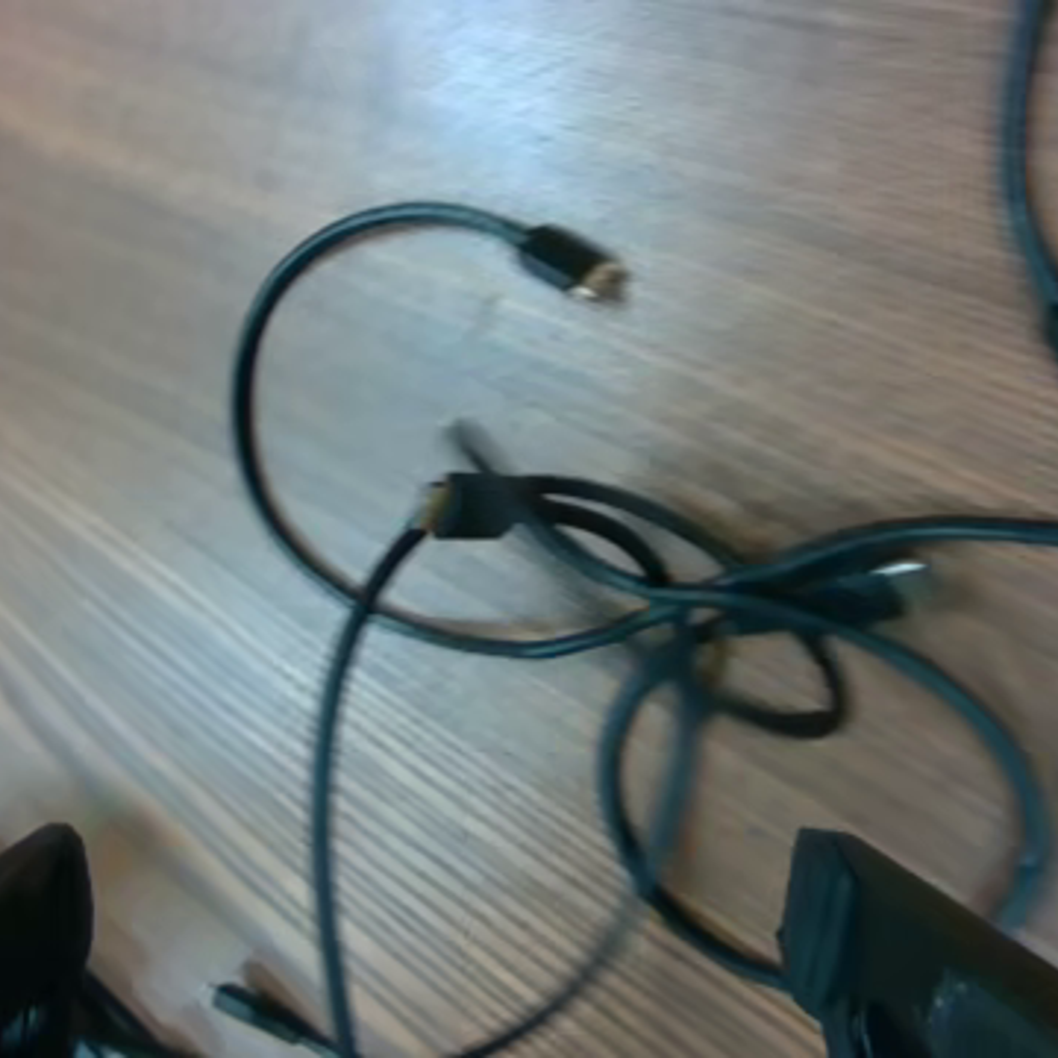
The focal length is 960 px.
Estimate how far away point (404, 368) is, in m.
0.312
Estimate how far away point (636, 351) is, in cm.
26.9
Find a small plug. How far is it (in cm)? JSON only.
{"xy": [562, 260], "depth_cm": 27.4}
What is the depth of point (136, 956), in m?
0.432
